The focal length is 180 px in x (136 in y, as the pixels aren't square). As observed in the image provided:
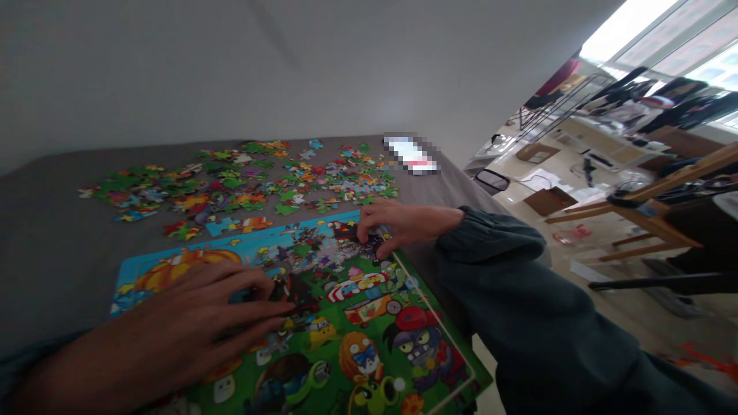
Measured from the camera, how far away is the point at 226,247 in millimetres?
229

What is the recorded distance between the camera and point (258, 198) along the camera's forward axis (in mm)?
283

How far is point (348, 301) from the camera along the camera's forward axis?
21.4 cm

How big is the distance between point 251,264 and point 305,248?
0.206ft

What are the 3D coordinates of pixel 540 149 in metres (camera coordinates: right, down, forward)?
(1.921, -0.914, 2.134)

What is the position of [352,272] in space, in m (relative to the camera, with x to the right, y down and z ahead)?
(-0.028, 0.111, 0.239)

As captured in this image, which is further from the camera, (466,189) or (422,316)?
(466,189)

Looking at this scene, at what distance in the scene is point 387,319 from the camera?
0.21 m

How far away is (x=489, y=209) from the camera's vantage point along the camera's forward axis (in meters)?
0.38

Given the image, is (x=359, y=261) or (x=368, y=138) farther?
(x=368, y=138)

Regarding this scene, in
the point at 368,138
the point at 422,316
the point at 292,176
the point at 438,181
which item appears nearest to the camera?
the point at 422,316

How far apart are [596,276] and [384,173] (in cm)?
181.0

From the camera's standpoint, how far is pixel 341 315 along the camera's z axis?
8.03 inches

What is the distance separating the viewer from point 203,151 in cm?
31.7

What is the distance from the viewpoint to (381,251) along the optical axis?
0.26 metres

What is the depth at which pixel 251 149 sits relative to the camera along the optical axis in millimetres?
347

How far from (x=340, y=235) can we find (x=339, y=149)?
263mm

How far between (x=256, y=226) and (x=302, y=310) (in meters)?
0.15

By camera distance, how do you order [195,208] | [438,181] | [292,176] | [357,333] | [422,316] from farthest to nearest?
[438,181] → [292,176] → [195,208] → [422,316] → [357,333]

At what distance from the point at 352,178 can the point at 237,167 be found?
0.645 feet

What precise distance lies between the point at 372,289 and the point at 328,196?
7.89 inches

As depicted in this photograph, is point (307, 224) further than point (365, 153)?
No

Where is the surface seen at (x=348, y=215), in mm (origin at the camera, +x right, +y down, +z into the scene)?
(-42, 15, 303)
